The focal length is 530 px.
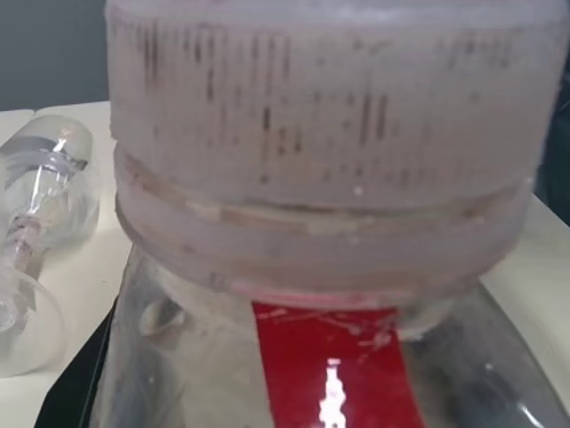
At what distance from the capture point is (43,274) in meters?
0.293

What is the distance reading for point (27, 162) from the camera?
13.04 inches

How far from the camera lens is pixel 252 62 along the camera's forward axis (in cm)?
6.5

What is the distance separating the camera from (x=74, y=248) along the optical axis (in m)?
0.312

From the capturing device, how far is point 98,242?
0.316 m

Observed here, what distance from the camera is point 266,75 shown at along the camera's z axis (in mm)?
64

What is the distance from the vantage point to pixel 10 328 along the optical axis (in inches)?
9.94
